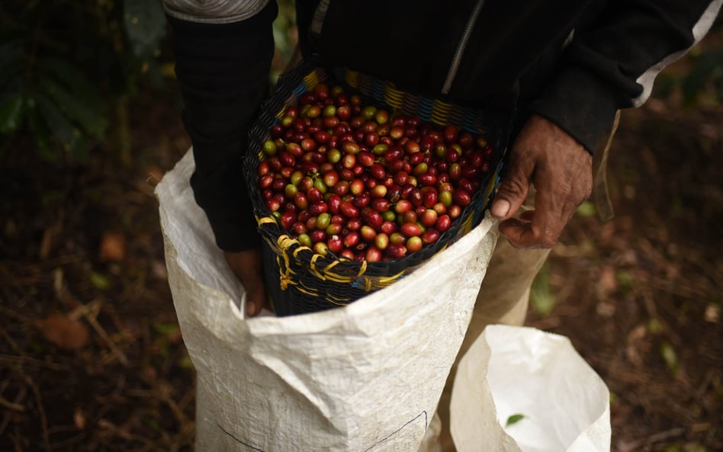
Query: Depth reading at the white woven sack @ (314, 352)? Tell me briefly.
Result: The distance between the lens and the white woven sack @ (314, 352) is 851 mm.
